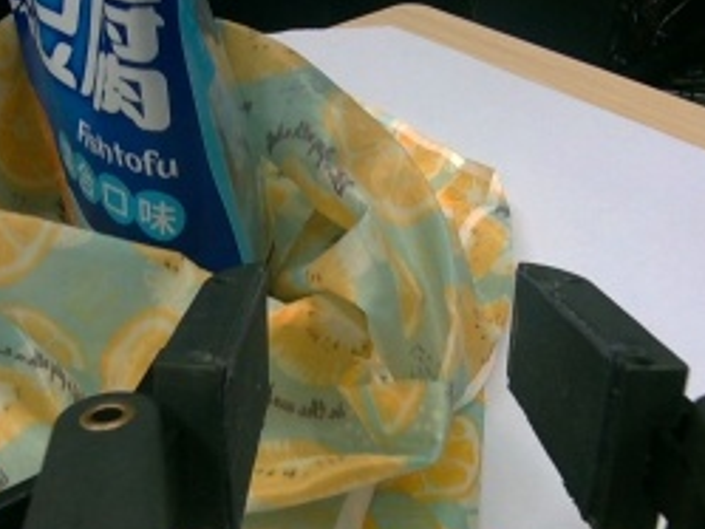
[request] what depth is the lemon-print cloth bag at (363,301) at
Tell me briefly.
[reply] Depth: 15.0 cm.
[request] Figure out whether point (202,332) or point (273,165) is nearer the camera. Tell me briefly.
[reply] Going with point (202,332).
[request] Tell me how far into the scene point (26,168) sits, measured from the camera. Tell me briefly.
[reply] Estimated at 24.4 cm.
[request] I'm wondering how far the lemon-print cloth bag at (363,301) is from point (530,388). Tell me briefly.
[reply] Roughly 6.4 cm in a straight line.
[request] I'd like the distance from the camera to point (666,403). Tell me briefly.
[reply] Estimated at 7.0 cm.
